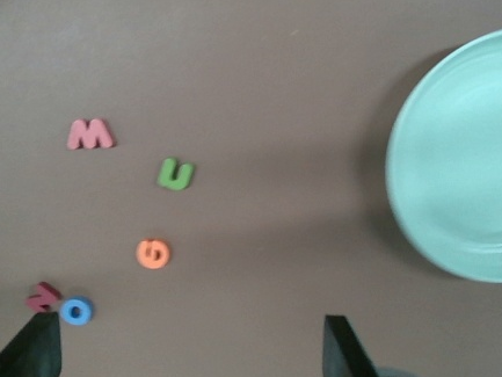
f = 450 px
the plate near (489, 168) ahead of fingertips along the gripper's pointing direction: 201 millimetres
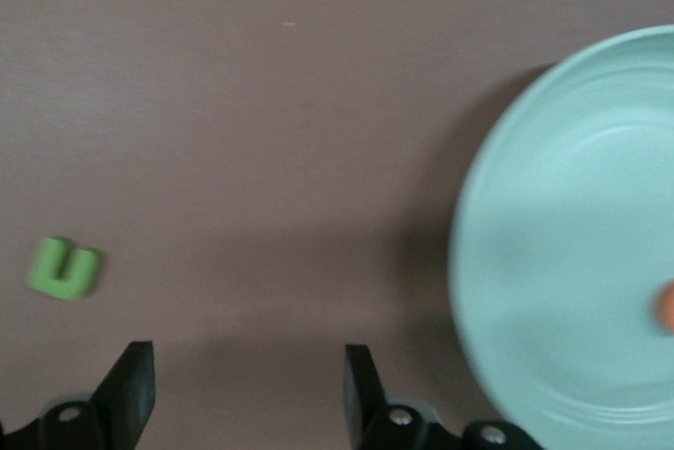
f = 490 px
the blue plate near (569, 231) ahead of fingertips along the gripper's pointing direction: 66 millimetres
